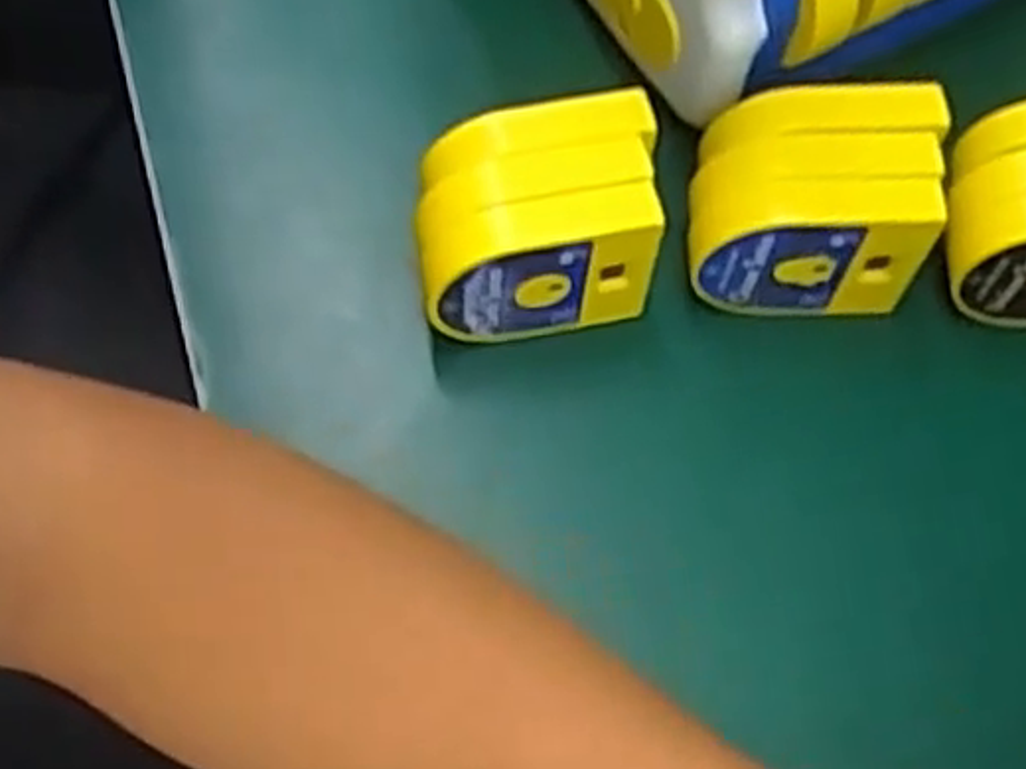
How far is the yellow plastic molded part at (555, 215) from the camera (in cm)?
42.2
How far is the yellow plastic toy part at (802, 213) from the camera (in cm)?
42.7
